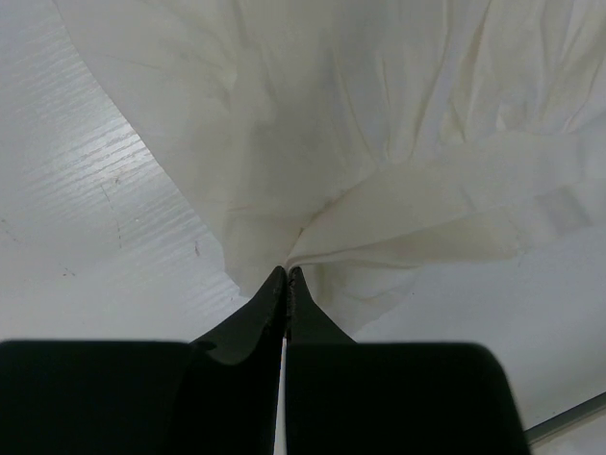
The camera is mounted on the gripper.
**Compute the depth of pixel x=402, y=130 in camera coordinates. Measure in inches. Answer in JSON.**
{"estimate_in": 7.8}

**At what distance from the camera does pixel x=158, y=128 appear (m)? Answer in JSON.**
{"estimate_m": 0.184}

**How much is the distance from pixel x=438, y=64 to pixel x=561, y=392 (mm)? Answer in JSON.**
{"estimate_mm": 275}

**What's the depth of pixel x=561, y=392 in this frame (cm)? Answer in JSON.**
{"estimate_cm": 29.6}

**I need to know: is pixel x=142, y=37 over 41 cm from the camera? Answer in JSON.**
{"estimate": false}

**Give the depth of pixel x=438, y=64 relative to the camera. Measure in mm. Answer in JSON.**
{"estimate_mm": 188}

